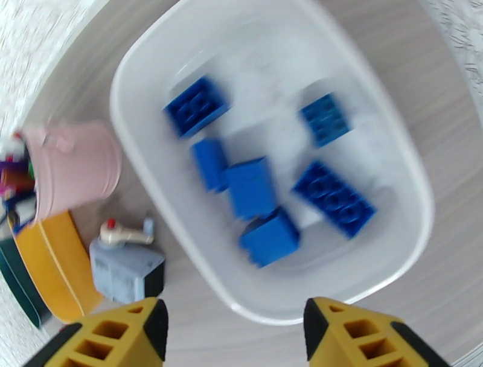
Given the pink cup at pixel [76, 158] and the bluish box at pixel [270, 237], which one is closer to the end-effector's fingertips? The bluish box.
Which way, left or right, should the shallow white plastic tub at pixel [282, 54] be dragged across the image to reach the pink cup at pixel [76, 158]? Left.
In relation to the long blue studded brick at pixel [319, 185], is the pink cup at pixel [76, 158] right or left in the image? Left.
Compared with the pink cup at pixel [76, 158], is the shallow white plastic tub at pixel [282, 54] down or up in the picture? Up.
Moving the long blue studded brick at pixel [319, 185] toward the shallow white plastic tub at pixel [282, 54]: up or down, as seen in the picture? Up.
